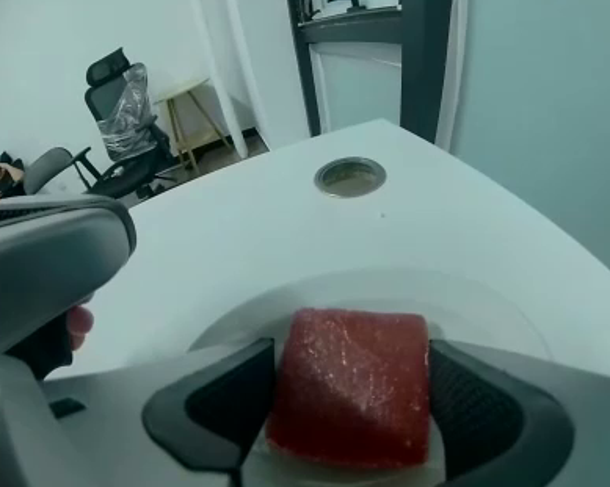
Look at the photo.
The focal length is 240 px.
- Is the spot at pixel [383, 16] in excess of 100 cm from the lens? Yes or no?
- No
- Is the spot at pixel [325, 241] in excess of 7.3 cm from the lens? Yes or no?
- Yes
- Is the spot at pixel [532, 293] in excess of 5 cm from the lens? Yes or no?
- Yes
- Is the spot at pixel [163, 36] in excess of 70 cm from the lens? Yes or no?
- Yes
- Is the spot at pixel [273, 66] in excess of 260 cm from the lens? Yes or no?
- No
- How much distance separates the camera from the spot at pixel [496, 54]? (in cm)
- 31.1 cm
